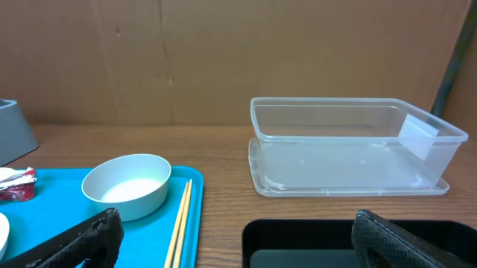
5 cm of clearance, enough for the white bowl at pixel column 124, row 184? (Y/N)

N.

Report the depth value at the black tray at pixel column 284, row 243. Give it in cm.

28.7

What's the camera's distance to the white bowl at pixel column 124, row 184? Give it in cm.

39.5

